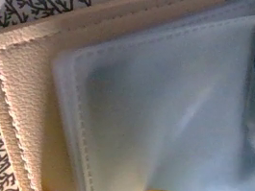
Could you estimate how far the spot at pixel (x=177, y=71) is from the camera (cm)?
8.6 centimetres
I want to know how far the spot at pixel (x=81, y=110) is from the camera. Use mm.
79 millimetres
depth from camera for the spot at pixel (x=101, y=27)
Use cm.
8.0 centimetres
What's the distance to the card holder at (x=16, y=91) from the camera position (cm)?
7.8 centimetres
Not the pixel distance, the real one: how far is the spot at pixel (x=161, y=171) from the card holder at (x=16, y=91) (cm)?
4.1 centimetres
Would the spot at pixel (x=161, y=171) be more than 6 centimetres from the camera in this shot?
yes
